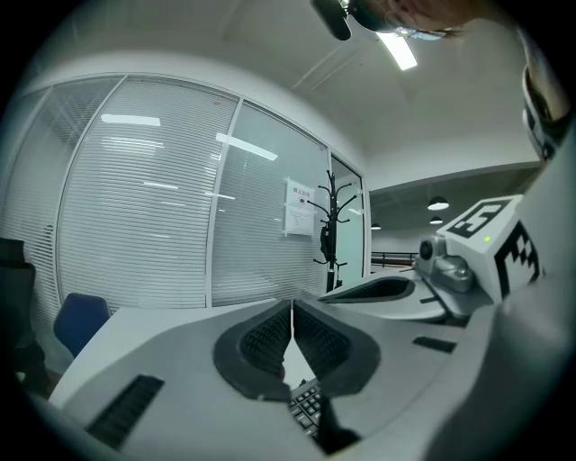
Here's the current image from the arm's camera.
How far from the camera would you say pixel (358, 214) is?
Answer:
around 1.850 metres
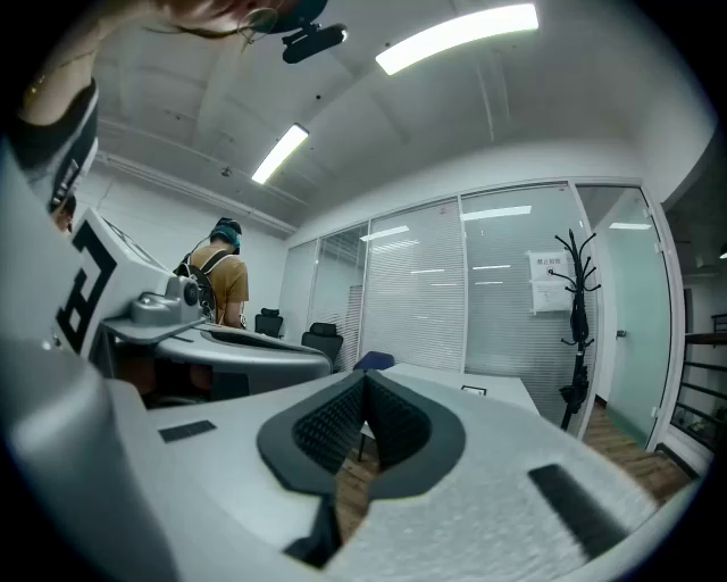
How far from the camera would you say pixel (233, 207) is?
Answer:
around 2.446 metres
